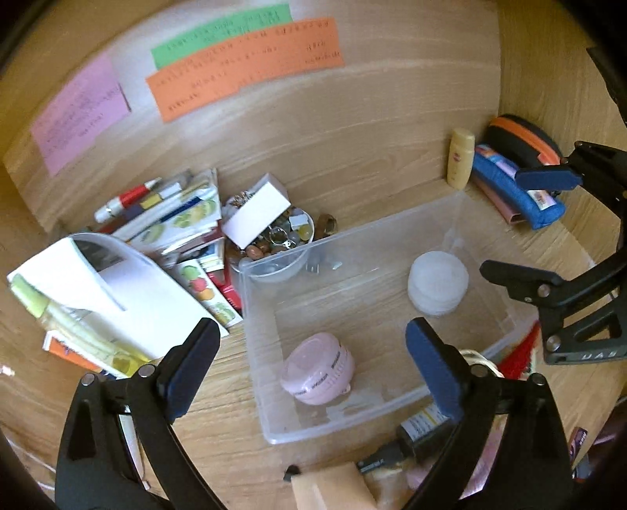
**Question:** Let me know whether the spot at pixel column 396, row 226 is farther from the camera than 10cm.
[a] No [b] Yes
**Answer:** [b] Yes

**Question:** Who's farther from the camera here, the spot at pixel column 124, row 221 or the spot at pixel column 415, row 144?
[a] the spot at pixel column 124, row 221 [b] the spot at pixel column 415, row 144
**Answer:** [b] the spot at pixel column 415, row 144

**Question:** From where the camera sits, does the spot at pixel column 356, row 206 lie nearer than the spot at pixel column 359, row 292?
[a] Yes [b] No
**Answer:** [b] No

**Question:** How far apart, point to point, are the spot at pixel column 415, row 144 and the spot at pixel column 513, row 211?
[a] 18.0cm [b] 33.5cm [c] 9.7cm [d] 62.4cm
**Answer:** [a] 18.0cm

